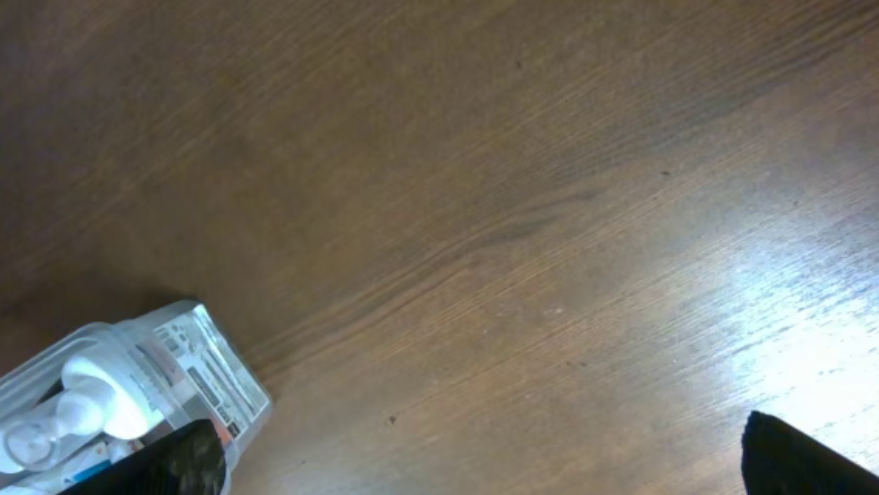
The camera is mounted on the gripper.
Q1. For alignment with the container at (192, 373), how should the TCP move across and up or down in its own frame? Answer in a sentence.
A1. The gripper should go 18.4 cm to the left and 13.5 cm down.

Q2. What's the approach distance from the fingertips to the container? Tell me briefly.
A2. Approximately 20.1 cm.

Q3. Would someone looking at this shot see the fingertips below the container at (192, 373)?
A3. Yes.

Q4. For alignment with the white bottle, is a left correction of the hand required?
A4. Yes

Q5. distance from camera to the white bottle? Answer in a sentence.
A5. Its depth is about 28.6 cm.

